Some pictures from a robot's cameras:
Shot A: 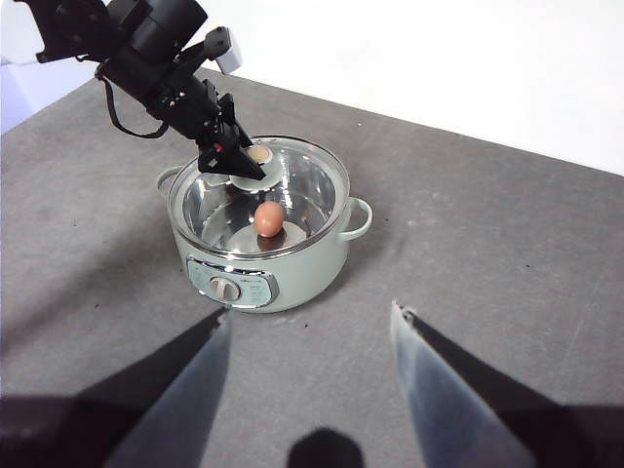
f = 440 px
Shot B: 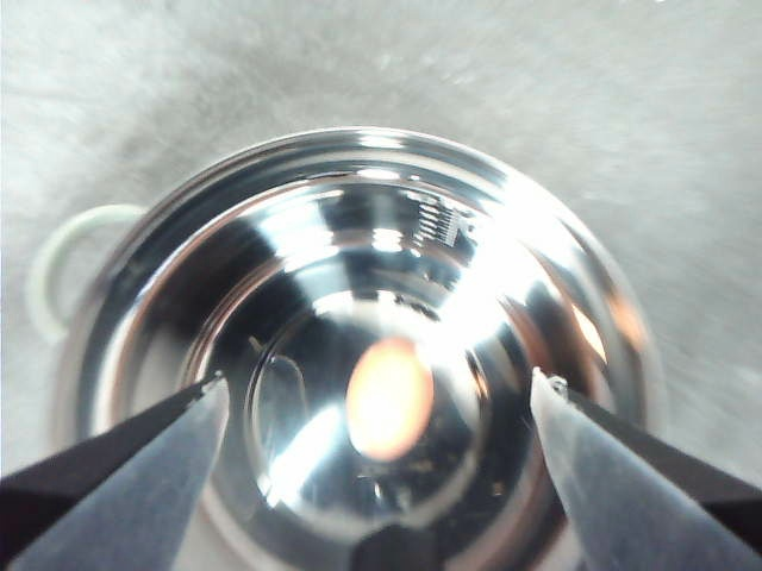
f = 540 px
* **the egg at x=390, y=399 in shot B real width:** 46 millimeters
